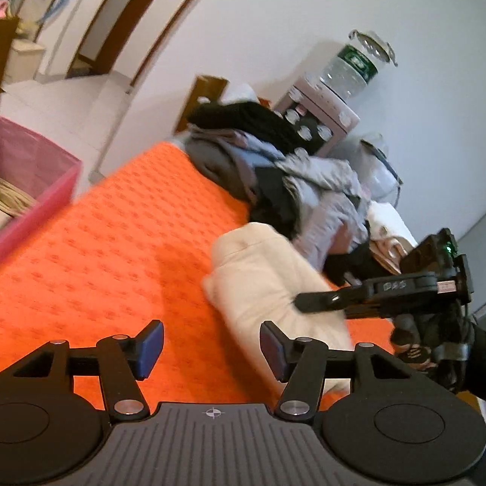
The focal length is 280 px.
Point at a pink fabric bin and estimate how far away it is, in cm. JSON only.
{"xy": [19, 159], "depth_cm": 52.3}
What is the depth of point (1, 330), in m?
0.17
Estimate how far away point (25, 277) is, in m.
0.21
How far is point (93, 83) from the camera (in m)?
2.33
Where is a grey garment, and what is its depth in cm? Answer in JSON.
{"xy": [213, 163], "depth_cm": 52.5}
